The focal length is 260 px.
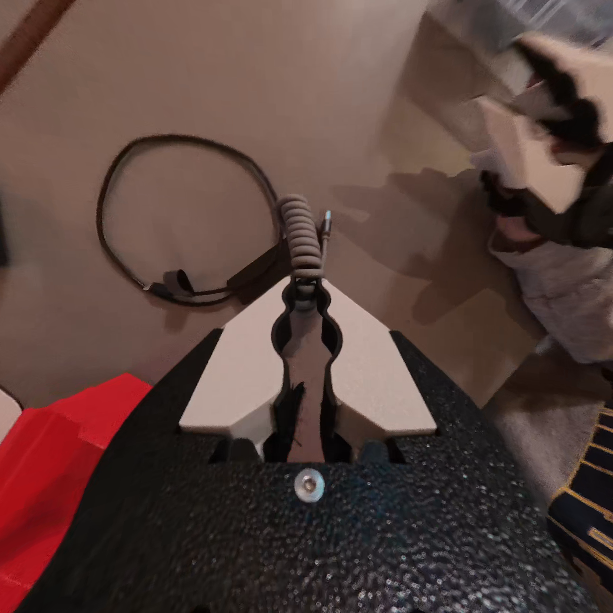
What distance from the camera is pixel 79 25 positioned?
228 mm

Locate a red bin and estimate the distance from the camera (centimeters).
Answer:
(49, 464), 23.3 centimeters

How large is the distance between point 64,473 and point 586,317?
568mm

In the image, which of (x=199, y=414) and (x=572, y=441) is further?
(x=572, y=441)

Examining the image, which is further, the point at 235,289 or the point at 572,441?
the point at 572,441

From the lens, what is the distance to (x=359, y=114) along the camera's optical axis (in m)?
0.26

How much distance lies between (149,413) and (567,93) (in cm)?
26.1

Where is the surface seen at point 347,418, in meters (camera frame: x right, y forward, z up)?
(0.011, 0.069, -0.030)

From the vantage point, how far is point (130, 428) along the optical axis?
2.48 inches

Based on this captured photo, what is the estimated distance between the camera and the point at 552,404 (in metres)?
0.35

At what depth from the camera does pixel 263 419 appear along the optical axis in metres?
0.07

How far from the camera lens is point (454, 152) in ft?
0.90

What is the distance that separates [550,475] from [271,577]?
0.44 meters

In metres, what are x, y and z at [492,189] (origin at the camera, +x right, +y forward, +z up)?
(0.153, 0.212, 0.096)

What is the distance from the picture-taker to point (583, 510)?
11.20 inches

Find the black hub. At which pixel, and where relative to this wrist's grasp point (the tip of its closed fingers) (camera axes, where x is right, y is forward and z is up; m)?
(255, 268), offset (-0.051, 0.105, 0.023)

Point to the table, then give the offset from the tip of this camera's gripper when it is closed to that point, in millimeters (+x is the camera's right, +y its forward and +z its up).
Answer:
(185, 211), offset (-120, 103, 80)

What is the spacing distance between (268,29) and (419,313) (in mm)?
320

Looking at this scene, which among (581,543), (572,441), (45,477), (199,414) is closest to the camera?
(199,414)

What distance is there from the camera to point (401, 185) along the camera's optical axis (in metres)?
0.27

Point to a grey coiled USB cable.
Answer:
(300, 232)
